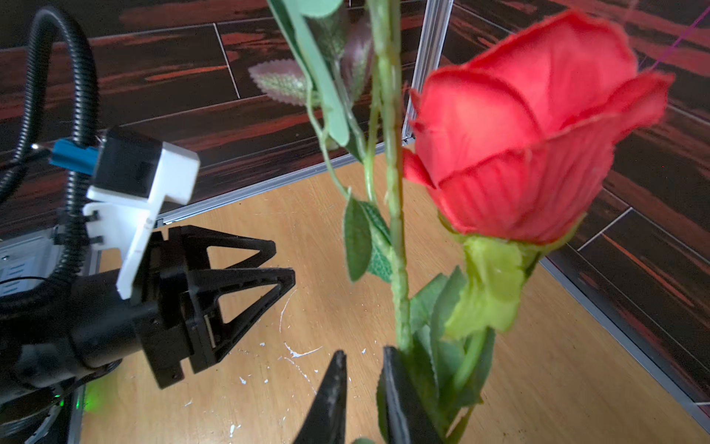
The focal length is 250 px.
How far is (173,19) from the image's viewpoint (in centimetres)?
35.2

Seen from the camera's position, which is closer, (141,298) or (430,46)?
(141,298)

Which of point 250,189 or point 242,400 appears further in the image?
point 250,189

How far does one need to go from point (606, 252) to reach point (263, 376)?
538 millimetres

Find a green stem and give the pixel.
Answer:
(396, 231)

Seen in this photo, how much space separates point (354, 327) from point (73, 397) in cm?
37.4

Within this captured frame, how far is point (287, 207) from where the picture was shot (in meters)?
0.517

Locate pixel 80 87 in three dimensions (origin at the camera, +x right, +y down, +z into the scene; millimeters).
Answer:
(-144, -64, 129)

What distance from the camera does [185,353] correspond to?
0.532ft

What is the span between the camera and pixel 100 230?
14.2cm

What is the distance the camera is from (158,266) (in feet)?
0.545

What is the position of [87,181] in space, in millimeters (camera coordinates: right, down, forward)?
(-149, -19, 136)

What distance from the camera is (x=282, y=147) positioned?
0.574m

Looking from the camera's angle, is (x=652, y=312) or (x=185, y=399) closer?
(x=185, y=399)

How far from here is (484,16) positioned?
0.435m

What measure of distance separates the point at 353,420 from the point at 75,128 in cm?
36.5

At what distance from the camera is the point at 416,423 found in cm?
6.2

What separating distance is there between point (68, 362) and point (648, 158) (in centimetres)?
57.1
